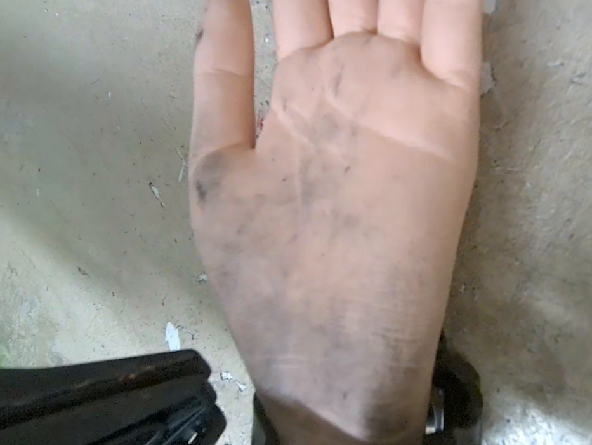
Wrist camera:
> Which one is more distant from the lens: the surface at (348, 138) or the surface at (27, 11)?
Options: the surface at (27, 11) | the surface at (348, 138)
the surface at (27, 11)
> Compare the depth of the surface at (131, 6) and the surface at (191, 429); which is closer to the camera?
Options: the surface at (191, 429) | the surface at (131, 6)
the surface at (191, 429)
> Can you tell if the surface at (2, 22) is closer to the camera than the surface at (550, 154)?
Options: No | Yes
No
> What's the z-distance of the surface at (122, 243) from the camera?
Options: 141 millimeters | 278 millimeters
278 millimeters
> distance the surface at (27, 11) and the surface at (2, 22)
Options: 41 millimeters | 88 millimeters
41 millimeters
